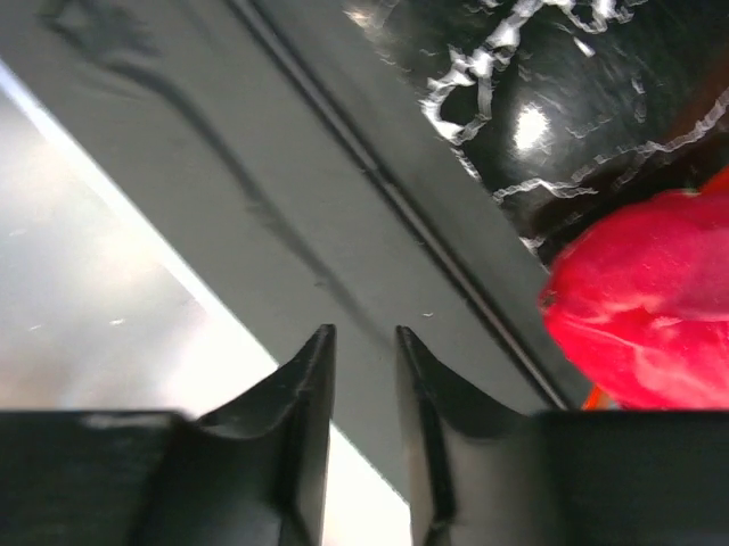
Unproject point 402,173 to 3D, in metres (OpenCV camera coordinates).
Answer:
(0.016, -0.050, 0.215)

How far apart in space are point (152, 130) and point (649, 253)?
235 mm

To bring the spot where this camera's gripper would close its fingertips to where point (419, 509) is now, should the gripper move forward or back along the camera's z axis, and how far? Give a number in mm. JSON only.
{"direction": "back", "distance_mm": 64}

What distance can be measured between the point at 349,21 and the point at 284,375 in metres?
0.17

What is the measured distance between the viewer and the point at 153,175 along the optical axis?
24.3cm

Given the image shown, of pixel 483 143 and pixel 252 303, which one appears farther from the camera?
pixel 252 303

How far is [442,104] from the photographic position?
0.650ft

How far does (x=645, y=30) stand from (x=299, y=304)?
20.1cm

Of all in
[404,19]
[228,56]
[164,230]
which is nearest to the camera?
[404,19]

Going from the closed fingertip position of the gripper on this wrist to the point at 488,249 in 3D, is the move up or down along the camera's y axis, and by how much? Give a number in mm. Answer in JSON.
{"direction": "up", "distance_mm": 33}

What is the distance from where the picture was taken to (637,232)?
152 mm

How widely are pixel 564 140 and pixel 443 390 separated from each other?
14.9 cm

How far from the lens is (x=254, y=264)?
249 mm

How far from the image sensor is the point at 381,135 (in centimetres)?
21.1

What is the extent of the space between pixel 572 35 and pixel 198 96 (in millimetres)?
172

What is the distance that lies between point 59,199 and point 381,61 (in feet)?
0.69

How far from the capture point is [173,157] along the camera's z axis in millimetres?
236

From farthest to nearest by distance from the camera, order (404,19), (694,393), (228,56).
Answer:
(228,56), (404,19), (694,393)

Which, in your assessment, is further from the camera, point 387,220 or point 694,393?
point 387,220

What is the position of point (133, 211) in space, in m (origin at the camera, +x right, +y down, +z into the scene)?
(-0.135, -0.039, 0.255)

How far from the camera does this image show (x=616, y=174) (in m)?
0.19

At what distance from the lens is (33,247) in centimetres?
28.5

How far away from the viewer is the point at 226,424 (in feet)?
0.23

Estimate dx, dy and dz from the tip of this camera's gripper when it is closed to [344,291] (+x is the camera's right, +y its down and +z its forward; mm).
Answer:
(-11, -12, 94)

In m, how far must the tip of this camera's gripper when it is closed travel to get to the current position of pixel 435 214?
0.09

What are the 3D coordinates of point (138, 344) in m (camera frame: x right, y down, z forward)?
(-0.154, 0.044, 0.296)
